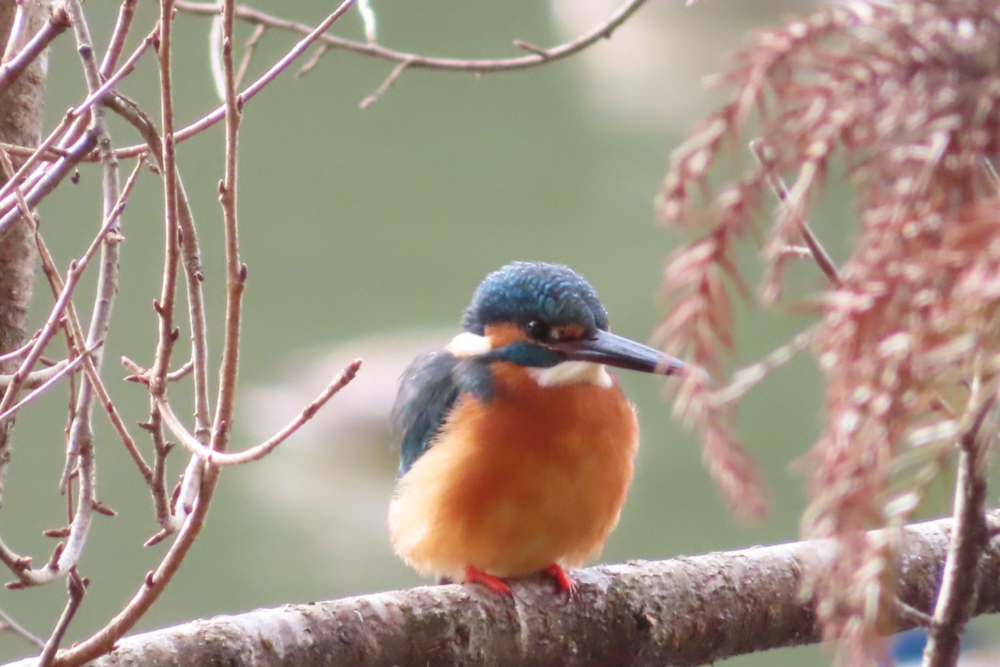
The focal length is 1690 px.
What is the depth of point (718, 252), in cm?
31.0
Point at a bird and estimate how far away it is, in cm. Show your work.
Position in the image: (518, 433)
Opposite edges: (467, 583), (572, 271)
Apparent size = sqrt((572 - 467)^2 + (583 - 271)^2) = 329 px
Real size ≈ 11.2 cm
Depth = focal length * real size / apparent size = 1690 * 11.2 / 329 = 57.5 cm
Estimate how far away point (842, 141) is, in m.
0.304
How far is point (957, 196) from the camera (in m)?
0.301
